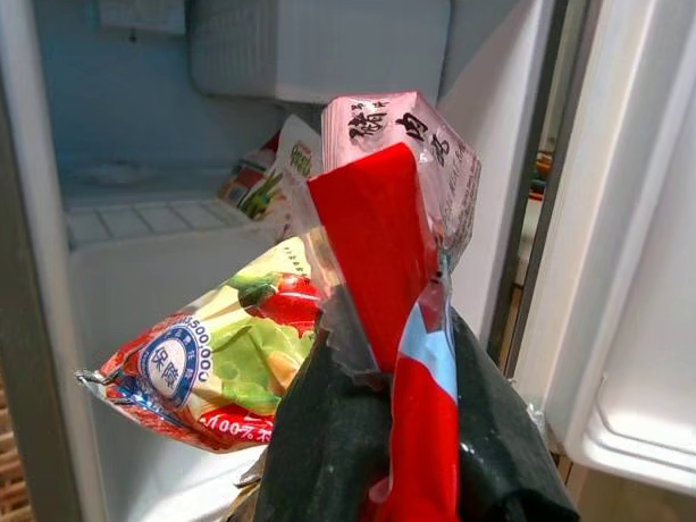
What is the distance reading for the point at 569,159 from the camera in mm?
383

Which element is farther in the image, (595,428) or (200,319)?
(595,428)

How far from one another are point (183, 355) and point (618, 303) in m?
0.355

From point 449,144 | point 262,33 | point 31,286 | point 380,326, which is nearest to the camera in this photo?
point 380,326

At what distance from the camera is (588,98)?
364 millimetres

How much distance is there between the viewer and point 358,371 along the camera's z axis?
6.5 cm

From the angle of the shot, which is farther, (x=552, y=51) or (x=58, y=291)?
(x=552, y=51)

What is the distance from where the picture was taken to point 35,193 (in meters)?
0.209

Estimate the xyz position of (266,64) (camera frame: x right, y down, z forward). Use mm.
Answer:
(-66, -158, 370)

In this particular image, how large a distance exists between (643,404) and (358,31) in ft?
1.371

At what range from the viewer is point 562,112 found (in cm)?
38.5

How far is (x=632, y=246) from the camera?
35.4 centimetres

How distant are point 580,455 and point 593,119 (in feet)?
0.923

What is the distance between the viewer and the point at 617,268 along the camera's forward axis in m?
0.362

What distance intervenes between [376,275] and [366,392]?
1.6 centimetres

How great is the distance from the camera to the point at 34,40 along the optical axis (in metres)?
0.194

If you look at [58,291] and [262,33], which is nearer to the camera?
[58,291]

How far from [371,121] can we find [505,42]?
37.9 cm

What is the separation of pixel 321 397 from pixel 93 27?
53.4cm

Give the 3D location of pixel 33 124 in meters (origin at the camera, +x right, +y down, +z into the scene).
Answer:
(-0.137, -0.059, 0.200)

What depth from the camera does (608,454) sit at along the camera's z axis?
15.41 inches

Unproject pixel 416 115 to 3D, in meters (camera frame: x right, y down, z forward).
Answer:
(0.013, -0.027, 0.087)

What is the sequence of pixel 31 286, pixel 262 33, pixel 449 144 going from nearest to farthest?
1. pixel 449 144
2. pixel 31 286
3. pixel 262 33
